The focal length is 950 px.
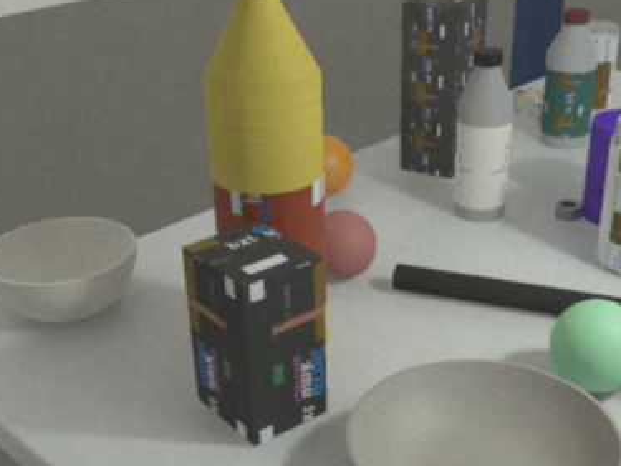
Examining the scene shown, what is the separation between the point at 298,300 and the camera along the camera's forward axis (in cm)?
66.0

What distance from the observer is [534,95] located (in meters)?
1.313

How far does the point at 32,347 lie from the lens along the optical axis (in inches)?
32.14

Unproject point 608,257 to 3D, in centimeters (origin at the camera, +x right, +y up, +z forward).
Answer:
(28.3, -2.4, 90.0)

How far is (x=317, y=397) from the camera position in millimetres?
705

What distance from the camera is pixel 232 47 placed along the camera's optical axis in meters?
0.683

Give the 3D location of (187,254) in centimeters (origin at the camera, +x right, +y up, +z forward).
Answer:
(-8.8, -1.6, 67.7)

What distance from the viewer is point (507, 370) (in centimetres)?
69.1

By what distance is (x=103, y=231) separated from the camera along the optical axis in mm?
913

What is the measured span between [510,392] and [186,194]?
234.4cm

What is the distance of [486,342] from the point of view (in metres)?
0.801

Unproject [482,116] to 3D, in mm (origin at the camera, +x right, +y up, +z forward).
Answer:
(174, 117, 968)

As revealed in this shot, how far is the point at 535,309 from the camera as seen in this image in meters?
0.832
